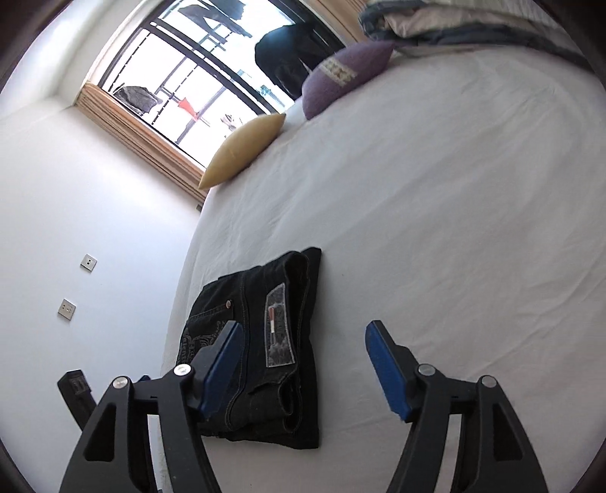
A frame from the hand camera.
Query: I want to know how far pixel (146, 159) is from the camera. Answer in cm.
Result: 174.2 centimetres
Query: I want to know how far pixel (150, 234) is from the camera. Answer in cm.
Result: 147.2 centimetres
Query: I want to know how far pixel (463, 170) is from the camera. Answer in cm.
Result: 21.1 centimetres
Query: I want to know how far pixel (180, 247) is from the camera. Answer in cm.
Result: 168.9 centimetres
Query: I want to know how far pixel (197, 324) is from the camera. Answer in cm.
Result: 31.5 centimetres
